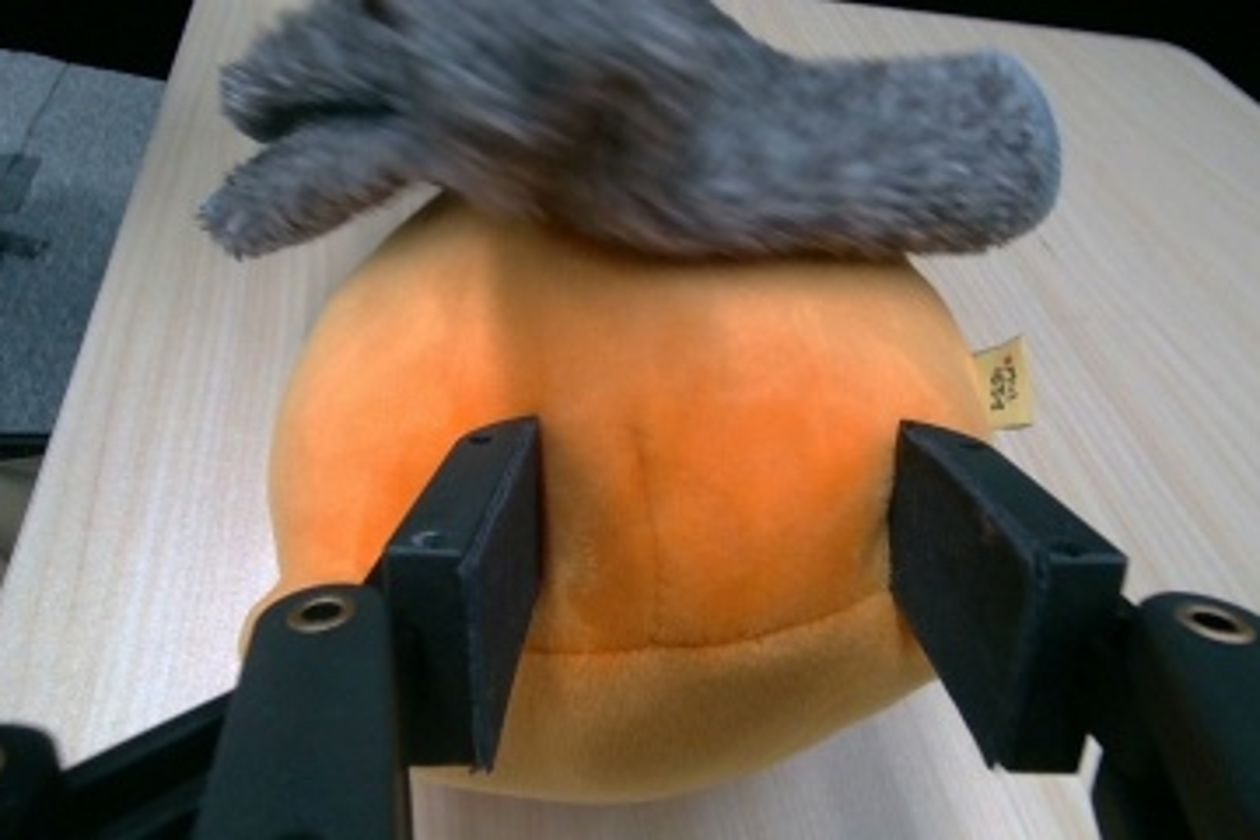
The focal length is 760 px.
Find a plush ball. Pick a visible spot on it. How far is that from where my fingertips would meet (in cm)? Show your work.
Where the fingertips would meet: pixel (700, 464), depth ≈ 11.2 cm
Plush ball: pixel (670, 435), depth ≈ 9.0 cm
Ahead = object depth − fingertip depth = 9.0 − 11.2 = -2.2 cm
Right of the fingertips ≈ -0.5 cm
Down from the fingertips ≈ -0.5 cm
Straight-line distance = √(ahead² + right² + down²) = √((-2.2)² + (-0.5)² + (-0.5)²) = 2.3 cm
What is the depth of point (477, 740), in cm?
6.8
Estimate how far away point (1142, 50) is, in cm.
50.2
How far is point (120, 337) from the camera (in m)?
0.206
